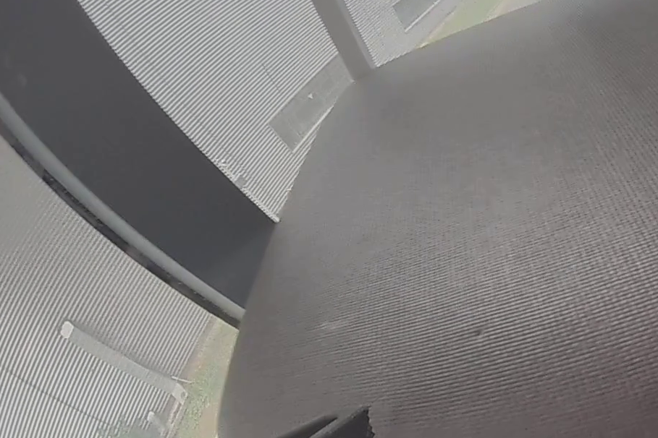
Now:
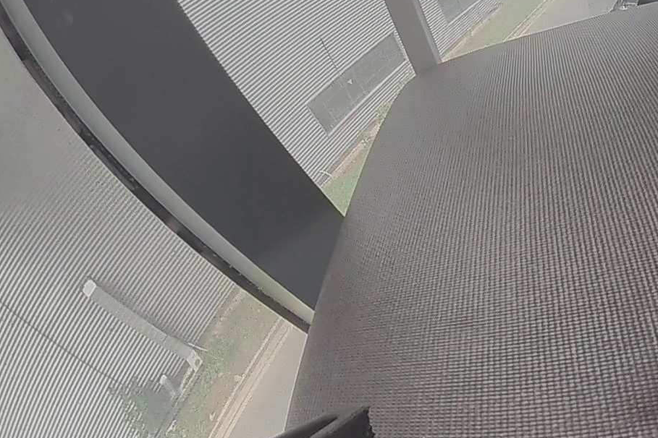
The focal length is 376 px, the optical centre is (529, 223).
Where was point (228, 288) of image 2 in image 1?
[204, 319]
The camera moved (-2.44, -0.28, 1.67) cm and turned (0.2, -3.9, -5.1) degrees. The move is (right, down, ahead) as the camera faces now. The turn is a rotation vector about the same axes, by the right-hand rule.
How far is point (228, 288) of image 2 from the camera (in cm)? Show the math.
Same point in image 1: (204, 319)
Lens distortion: too large to triangulate
Depth ≈ 31.0 cm
